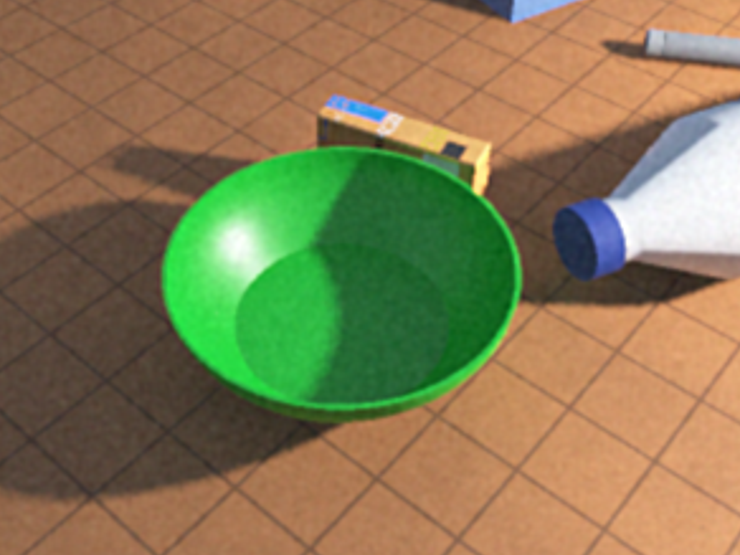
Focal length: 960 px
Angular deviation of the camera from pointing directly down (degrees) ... 43°
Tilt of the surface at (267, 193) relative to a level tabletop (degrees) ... 62°
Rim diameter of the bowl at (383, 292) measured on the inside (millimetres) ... 129 millimetres
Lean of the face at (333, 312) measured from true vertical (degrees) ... 90°
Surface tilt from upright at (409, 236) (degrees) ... 45°
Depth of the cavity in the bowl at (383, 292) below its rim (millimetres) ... 34 millimetres
